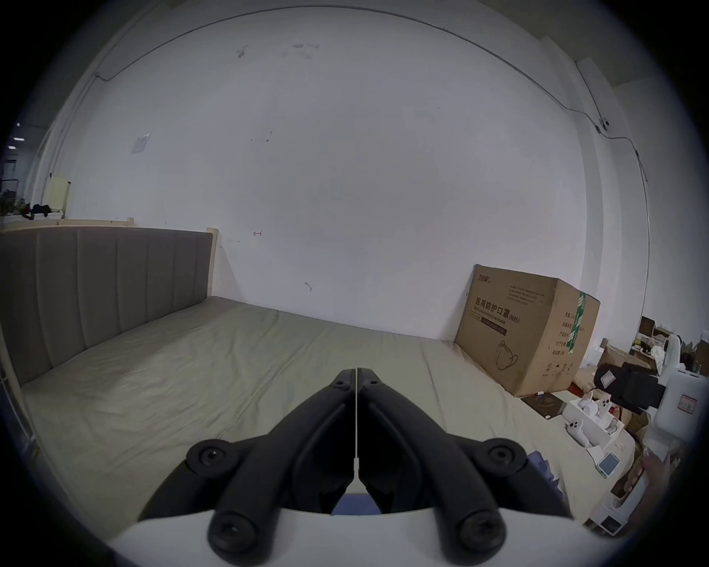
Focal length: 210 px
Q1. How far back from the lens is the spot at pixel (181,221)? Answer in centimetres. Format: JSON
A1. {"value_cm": 98}

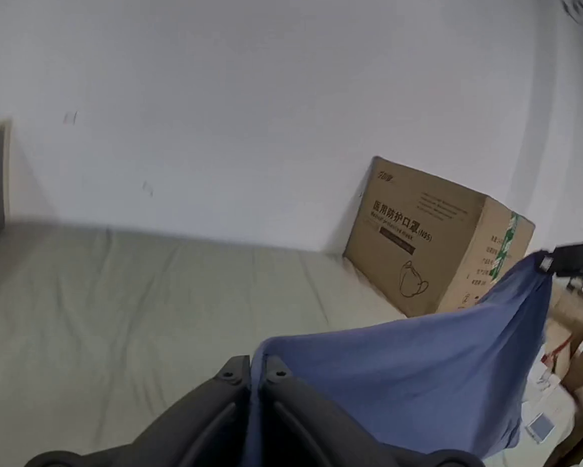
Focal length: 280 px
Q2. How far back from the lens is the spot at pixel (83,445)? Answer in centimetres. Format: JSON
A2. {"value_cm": 26}

